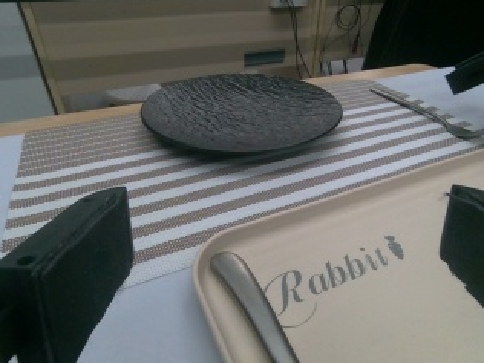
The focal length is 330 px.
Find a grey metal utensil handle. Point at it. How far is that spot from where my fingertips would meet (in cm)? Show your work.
Where the fingertips would meet: pixel (278, 200), depth ≈ 11.4 cm
Grey metal utensil handle: pixel (230, 268), depth ≈ 18.6 cm
Ahead = object depth - fingertip depth = 18.6 - 11.4 = 7.2 cm
Right of the fingertips ≈ -2.1 cm
Down from the fingertips ≈ 4.3 cm
Distance = √(ahead² + right² + down²) = √(7.2² + (-2.1)² + 4.3²) = 8.6 cm
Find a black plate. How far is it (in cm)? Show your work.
Pixel: (236, 114)
Opposite edges: (141, 113), (342, 113)
Span in the image = 342 - 141 = 201 px
Physical span ≈ 20.1 cm
Distance from the camera = focal length · physical span / span in the image = 330 · 20.1 / 201 = 33.0 cm
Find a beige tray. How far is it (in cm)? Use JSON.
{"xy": [398, 314], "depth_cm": 17.0}
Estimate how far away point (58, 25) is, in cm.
115.3
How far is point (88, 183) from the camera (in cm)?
26.8
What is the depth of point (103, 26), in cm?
121.6
